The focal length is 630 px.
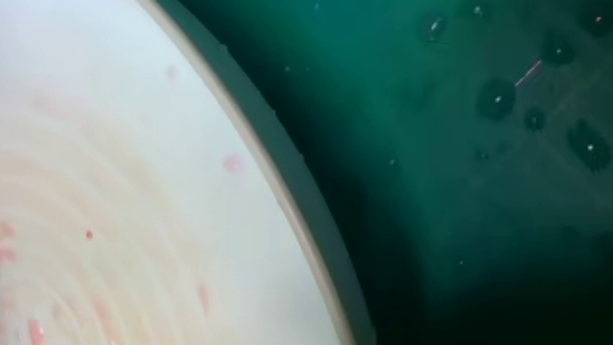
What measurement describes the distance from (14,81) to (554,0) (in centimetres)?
9.9

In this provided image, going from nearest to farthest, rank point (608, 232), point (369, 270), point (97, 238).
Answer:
point (608, 232)
point (369, 270)
point (97, 238)

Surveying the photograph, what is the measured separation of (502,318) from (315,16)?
5.3cm

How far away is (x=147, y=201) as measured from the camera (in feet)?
0.369

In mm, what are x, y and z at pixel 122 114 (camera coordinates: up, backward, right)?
(10, -112, -31)

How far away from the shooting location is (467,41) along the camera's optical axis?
0.084m

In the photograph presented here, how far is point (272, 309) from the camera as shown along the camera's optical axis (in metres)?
0.102

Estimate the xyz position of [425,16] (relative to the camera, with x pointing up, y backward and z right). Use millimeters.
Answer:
(22, -87, 17)

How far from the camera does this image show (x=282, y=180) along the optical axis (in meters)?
0.094

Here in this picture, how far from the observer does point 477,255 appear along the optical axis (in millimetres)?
88

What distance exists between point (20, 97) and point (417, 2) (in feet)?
0.261

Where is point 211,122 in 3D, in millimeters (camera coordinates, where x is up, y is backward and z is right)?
(8, -101, -15)

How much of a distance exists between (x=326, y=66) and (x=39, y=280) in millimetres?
79

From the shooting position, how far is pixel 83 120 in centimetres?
11.7

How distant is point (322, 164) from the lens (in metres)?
0.099

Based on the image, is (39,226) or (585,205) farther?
(39,226)

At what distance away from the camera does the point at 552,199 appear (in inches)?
3.17

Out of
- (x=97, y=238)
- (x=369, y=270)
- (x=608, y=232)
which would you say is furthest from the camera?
(x=97, y=238)

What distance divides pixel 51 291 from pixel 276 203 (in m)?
0.061

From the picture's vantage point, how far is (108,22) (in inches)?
4.29

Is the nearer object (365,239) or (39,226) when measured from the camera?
(365,239)

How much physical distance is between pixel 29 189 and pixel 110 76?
35mm

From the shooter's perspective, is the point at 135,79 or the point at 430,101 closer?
the point at 430,101
